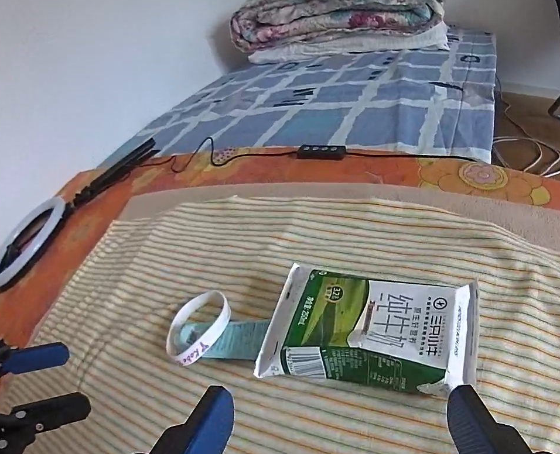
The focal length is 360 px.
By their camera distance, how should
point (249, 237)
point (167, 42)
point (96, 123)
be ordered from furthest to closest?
point (167, 42) → point (96, 123) → point (249, 237)

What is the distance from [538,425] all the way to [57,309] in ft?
1.71

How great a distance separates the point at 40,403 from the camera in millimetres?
159

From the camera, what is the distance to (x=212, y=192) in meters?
0.46

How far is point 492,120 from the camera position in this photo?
0.51 metres

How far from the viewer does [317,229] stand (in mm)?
344

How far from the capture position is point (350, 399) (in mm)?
210

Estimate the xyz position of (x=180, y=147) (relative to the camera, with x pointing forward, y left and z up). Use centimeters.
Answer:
(76.4, 22.1, 17.9)

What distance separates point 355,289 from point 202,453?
181mm

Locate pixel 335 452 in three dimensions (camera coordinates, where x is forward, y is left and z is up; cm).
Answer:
(18.7, -3.1, -13.7)

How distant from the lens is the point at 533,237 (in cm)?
26.6

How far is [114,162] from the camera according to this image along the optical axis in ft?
2.99

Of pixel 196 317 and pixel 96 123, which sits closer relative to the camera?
pixel 196 317

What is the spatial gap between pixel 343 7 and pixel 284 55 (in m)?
0.27

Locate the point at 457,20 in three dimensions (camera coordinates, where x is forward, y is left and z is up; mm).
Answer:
(1228, -688, 929)

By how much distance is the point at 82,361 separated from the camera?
12.40 inches

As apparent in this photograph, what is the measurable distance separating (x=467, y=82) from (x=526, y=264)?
0.55 meters

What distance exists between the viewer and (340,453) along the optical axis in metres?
0.19

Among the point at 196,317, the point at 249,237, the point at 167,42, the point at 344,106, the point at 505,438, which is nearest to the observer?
the point at 505,438

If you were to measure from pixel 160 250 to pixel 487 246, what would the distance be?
0.34 meters

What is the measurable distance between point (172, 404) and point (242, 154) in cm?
39.4

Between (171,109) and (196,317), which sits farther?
(171,109)
